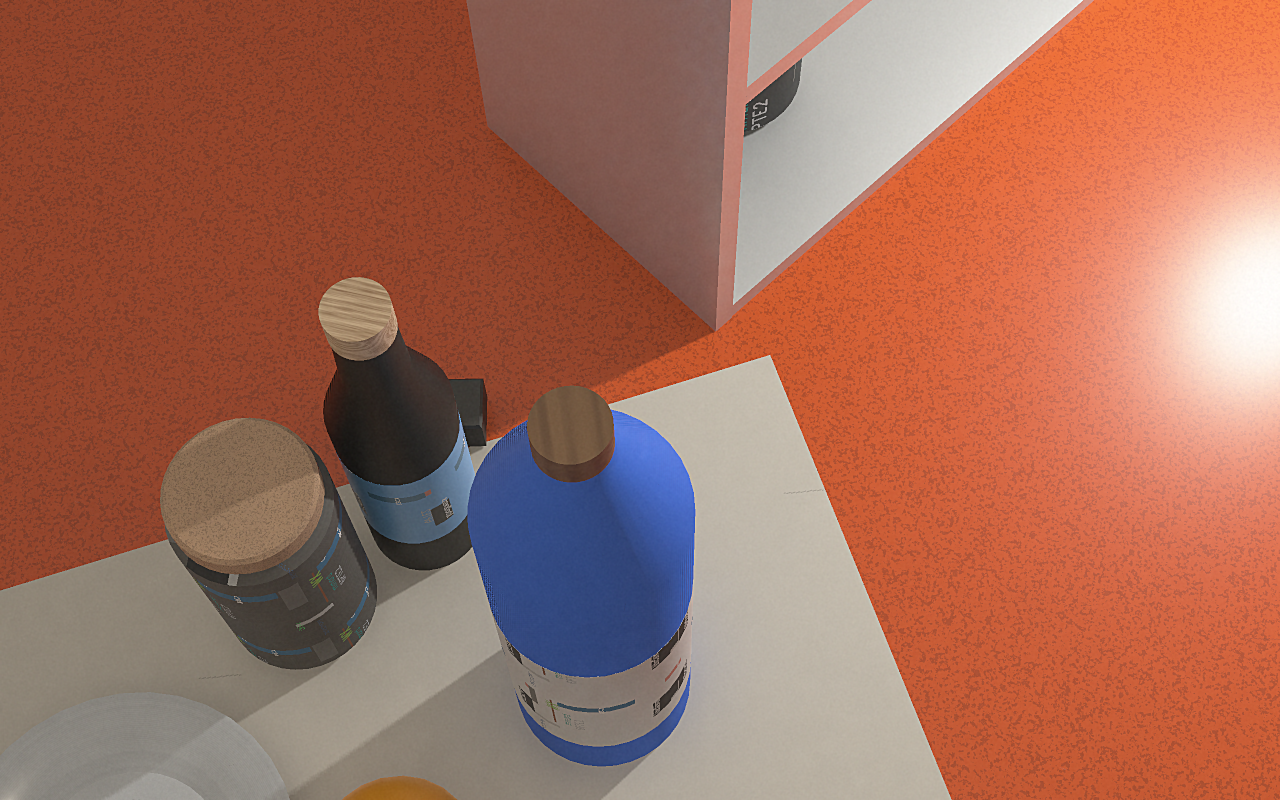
- the surface at 1182,208 camera range: 996 millimetres
- the bottle at pixel 589,575 camera range: 642 millimetres
- the jar at pixel 269,542 camera range: 755 millimetres
